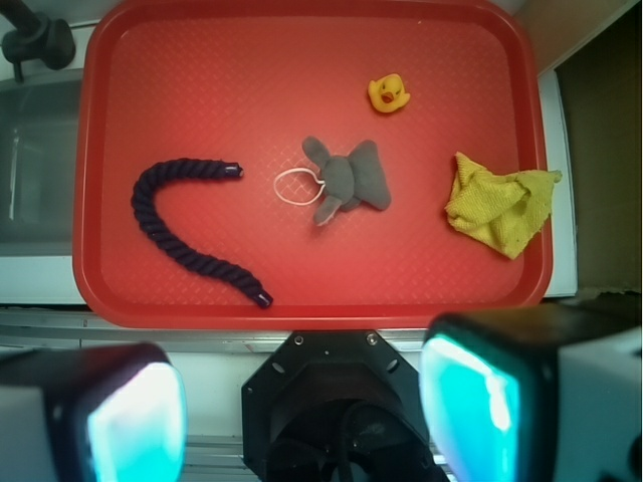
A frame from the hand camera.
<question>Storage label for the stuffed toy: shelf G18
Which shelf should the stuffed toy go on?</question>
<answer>Shelf G18</answer>
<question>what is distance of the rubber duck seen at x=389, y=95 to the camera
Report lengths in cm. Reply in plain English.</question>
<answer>Roughly 28.6 cm from the viewpoint.</answer>
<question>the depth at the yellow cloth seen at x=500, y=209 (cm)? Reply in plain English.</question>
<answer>It's about 27.5 cm away.</answer>
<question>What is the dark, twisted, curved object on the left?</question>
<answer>A piece of rope</answer>
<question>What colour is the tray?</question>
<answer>The tray is red.</answer>
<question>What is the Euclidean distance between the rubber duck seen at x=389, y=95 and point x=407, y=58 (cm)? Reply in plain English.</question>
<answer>About 4.6 cm, straight-line.</answer>
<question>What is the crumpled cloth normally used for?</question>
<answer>It is normally used for wiping and cleaning surfaces.</answer>
